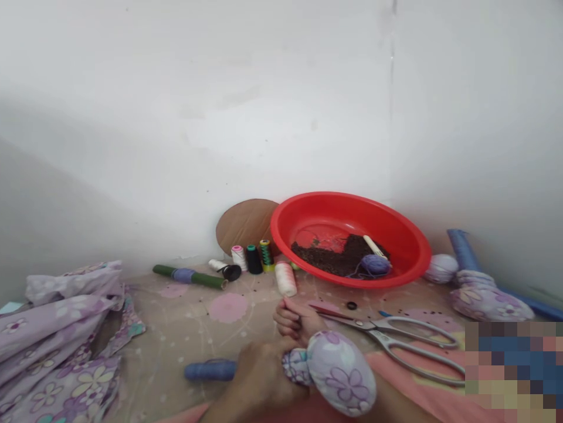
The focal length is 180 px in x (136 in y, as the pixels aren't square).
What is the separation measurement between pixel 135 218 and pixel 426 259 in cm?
78.4

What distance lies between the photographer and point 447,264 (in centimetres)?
52.4

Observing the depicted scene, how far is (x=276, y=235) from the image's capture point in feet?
1.684

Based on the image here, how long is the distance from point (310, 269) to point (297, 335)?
0.165m

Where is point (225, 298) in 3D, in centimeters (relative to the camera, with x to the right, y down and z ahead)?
(-14.5, 30.5, 46.4)

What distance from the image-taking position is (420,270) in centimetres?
49.8

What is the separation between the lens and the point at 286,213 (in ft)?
1.910

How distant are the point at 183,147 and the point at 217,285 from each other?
54.1cm

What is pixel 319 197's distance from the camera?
60.6cm

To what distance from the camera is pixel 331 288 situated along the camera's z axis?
0.521 metres

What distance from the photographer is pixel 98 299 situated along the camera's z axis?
1.007 feet

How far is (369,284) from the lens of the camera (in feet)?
1.484

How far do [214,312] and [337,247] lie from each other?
43.5cm

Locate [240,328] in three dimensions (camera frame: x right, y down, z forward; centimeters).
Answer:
(-8.6, 32.6, 37.9)

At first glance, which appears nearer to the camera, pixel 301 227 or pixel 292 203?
pixel 292 203

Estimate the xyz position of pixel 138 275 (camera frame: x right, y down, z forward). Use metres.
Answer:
(-0.487, 0.298, 0.542)

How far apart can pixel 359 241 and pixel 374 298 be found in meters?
0.242

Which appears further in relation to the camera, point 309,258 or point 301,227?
point 301,227

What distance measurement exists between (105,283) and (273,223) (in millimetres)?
455

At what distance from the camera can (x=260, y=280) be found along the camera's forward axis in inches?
21.38

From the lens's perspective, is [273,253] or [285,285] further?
[273,253]
